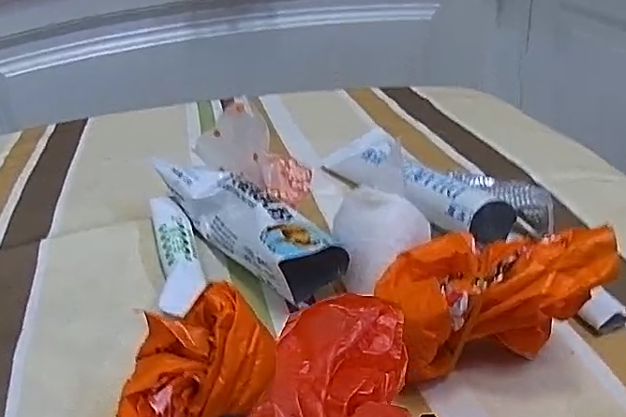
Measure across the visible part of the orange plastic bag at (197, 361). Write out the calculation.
Actual size: about 5.1 cm
Edges: (118, 402), (264, 328)
Size in pixels = sqrt((264 - 118)^2 + (402 - 328)^2) = 164 px
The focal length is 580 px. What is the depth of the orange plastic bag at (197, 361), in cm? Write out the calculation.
Depth = focal length * actual size / size in pixels = 580 * 5.1 / 164 = 18.0 cm
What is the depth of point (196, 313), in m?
0.187
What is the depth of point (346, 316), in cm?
14.7
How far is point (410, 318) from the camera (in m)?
0.177
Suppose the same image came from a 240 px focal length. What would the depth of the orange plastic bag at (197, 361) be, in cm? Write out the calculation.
Depth = focal length * actual size / size in pixels = 240 * 5.1 / 164 = 7.5 cm
